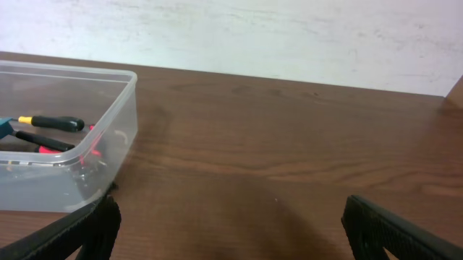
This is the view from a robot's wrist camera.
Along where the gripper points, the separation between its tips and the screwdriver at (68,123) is 10.0 inches.
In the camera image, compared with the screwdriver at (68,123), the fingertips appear lower.
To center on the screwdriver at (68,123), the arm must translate left.
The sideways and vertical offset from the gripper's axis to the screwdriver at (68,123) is 9.8 inches to the left and 2.7 inches down.
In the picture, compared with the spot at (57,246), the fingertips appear higher.
